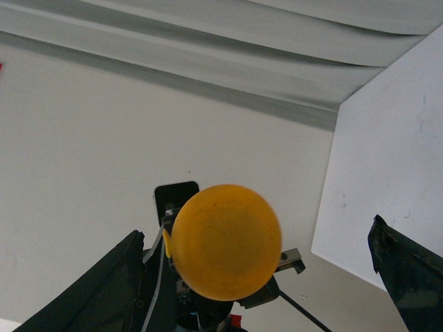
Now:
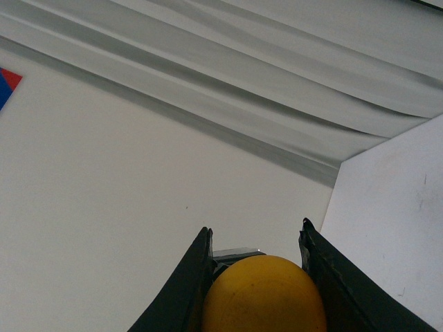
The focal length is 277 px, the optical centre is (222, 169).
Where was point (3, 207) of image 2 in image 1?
[12, 196]
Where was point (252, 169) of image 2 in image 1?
[250, 124]
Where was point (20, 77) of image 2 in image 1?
[1, 65]
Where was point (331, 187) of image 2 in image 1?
[332, 131]
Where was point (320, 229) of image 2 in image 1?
[325, 174]
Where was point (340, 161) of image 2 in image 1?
[338, 103]
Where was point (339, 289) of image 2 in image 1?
on the gripper
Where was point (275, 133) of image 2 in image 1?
[267, 82]
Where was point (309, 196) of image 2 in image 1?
[310, 143]
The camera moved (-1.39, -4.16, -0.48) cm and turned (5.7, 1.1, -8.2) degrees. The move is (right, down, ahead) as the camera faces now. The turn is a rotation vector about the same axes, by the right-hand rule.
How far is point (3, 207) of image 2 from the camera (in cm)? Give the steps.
Same point in image 1: (12, 196)
Lens distortion: small
Corrected for the turn = (12, 196) rotated by (-5.7, -1.1, 8.2) degrees = (-2, 193)
Disparity in y = 193 − 207 = -14 px
Pixels from centre = 193 − 169 = 24 px
Depth = (focal length × move down − pixels from centre × move ahead) ÷ disparity = (277 × (-4.16) − 24 × (-0.48)) ÷ (-14) = (-1152.32 − (-11.52)) ÷ (-14) = -1140.8 ÷ (-14) = 81.5 cm
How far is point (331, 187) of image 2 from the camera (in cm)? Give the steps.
Same point in image 1: (332, 131)
Lens distortion: small
Corrected for the turn = (332, 131) rotated by (-5.7, -1.1, 8.2) degrees = (328, 174)
Disparity in y = 174 − 187 = -13 px
Pixels from centre = 174 − 169 = 5 px
Depth = (focal length × move down − pixels from centre × move ahead) ÷ disparity = (277 × (-4.16) − 5 × (-0.48)) ÷ (-13) = (-1152.32 − (-2.4)) ÷ (-13) = -1149.92 ÷ (-13) = 88.5 cm
